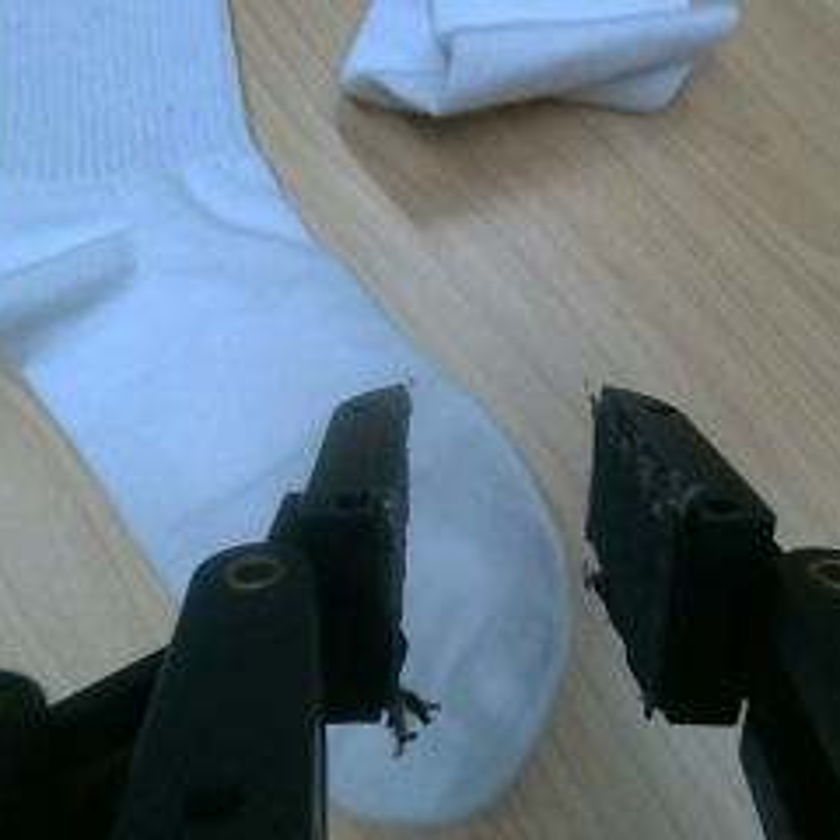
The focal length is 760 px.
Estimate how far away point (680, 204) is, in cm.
21.7
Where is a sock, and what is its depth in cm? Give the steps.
Position in the image: (194, 334)
Opposite edges: (103, 486), (377, 309)
Apparent size = √((377 − 103)² + (486 − 309)²) = 326 px
Actual size ≈ 7.9 cm
Depth = focal length × actual size ÷ apparent size = 760 × 7.9 ÷ 326 = 18.4 cm
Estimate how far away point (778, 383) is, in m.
0.203
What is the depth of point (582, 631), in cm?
17.9
